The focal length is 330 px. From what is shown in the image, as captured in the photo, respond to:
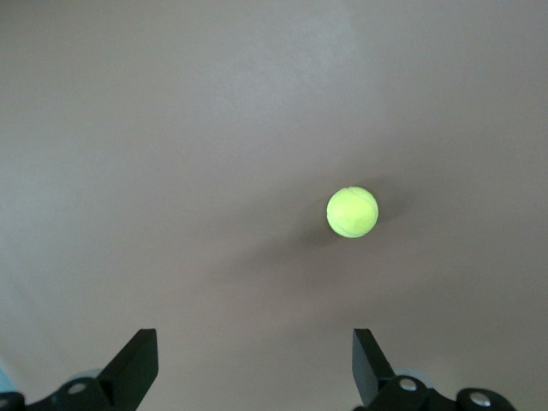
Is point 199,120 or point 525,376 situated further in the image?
point 525,376

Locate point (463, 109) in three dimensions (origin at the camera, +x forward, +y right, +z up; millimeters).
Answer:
(415, 236, 126)

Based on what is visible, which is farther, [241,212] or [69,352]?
[69,352]

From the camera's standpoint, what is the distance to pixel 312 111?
0.433 metres

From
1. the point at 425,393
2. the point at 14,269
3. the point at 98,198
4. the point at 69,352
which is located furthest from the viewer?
the point at 69,352

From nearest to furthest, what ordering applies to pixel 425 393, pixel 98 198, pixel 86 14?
pixel 425 393 → pixel 86 14 → pixel 98 198

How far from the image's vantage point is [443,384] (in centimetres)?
52.0

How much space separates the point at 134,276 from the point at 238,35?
385 mm

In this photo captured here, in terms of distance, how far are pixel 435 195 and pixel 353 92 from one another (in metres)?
0.177

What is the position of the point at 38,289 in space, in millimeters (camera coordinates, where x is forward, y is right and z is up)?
(545, -394, -134)

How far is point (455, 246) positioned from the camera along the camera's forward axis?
0.461 meters

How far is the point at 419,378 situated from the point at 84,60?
0.678 meters

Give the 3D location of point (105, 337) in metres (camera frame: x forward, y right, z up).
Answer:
(0.558, -0.290, -0.218)

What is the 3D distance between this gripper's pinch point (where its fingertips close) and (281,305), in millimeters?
356

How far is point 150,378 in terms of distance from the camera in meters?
0.144

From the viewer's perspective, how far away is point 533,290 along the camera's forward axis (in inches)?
18.40

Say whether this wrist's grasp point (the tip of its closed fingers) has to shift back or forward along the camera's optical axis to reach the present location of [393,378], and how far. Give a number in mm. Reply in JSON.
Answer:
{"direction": "back", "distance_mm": 54}

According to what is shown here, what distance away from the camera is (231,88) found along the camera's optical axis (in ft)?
1.424

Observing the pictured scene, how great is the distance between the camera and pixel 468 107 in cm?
41.3

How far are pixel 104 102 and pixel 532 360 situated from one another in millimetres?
725

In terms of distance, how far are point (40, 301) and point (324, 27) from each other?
1.995 feet

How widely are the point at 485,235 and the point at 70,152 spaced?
59.8 centimetres

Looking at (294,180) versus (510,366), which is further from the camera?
(510,366)

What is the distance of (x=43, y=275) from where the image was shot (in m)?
0.536

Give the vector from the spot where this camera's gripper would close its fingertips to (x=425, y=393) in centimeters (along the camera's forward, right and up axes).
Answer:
(-6.4, 5.5, 0.6)

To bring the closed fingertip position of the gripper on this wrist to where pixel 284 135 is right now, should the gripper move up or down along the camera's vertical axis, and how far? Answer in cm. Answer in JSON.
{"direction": "up", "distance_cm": 16.0}

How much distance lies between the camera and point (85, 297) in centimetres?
54.0
